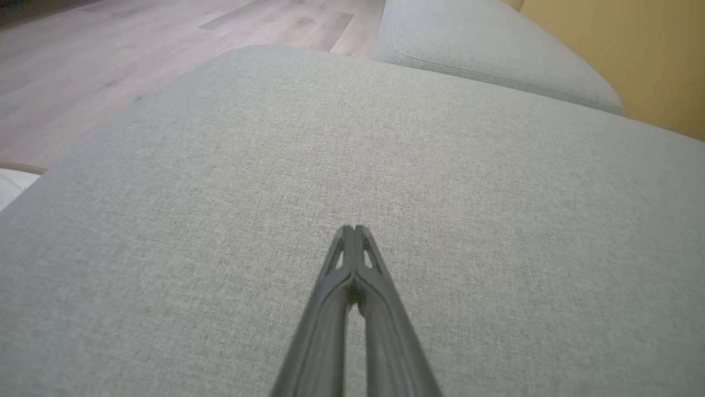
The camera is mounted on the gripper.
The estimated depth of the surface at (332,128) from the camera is 0.23 m.
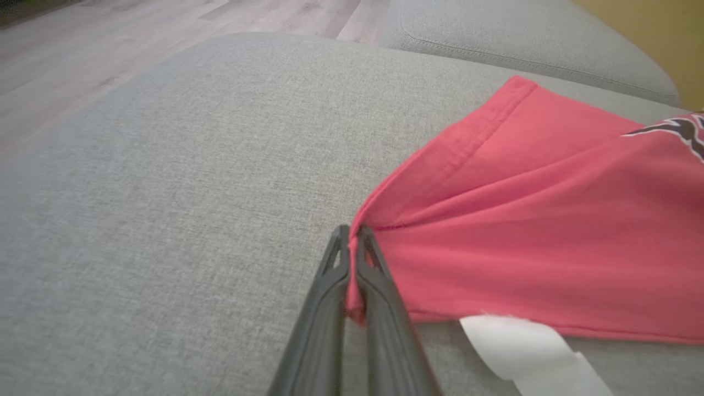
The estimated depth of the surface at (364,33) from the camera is 1.40 m.
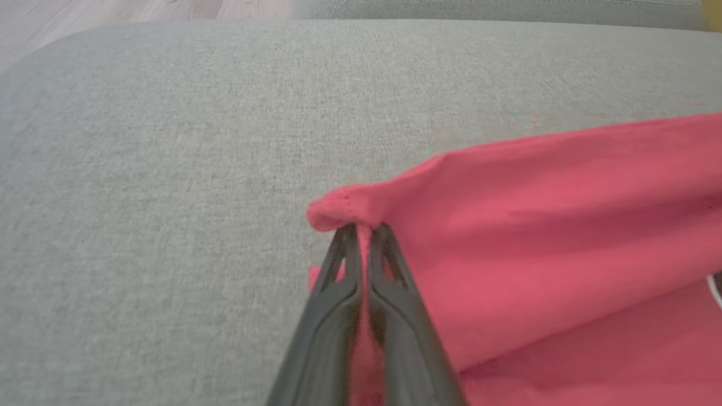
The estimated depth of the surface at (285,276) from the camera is 0.13 m.
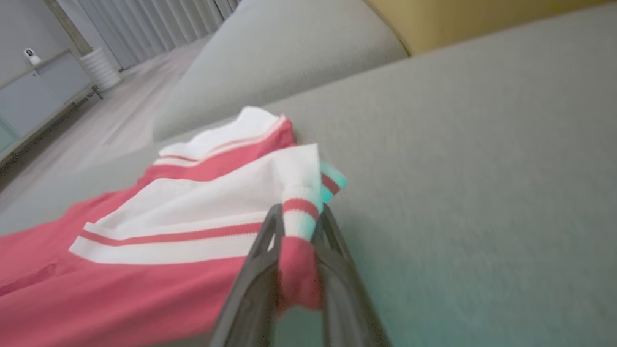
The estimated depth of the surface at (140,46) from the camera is 3.61 m.
